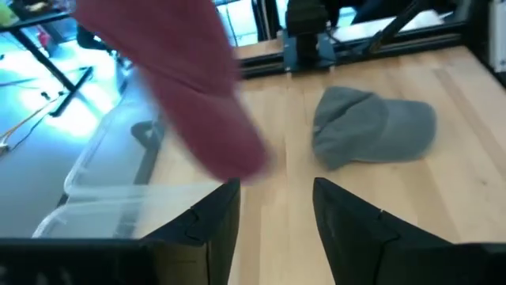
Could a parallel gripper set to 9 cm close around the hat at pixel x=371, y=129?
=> no
